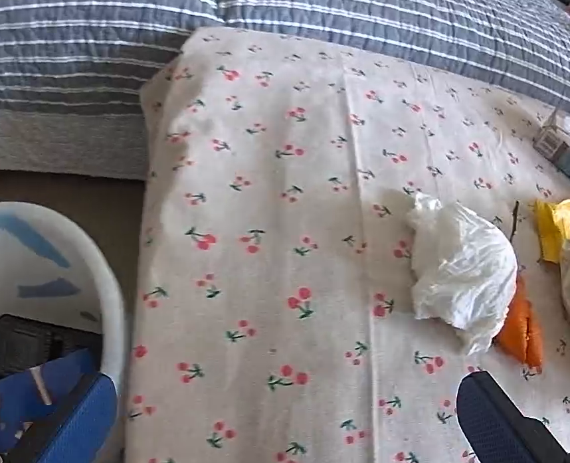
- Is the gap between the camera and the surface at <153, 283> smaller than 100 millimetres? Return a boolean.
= false
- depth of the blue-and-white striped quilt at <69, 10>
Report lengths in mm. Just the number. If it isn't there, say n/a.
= 314
